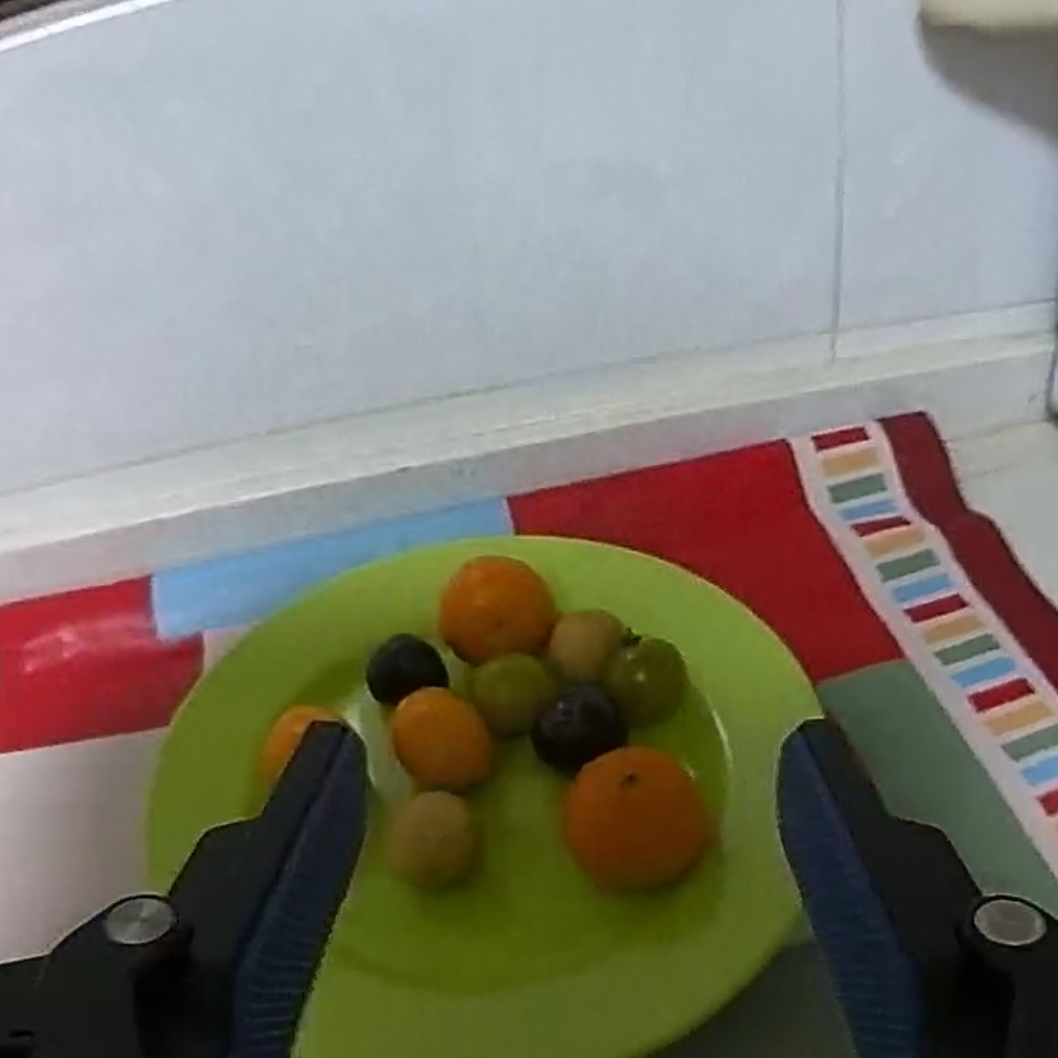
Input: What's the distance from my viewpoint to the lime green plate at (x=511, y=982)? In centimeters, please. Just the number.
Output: 22.7
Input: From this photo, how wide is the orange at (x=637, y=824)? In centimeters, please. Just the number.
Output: 4.0
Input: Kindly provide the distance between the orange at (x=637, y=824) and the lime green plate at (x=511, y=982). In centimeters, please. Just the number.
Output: 5.6
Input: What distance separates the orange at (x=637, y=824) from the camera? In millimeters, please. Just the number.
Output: 242
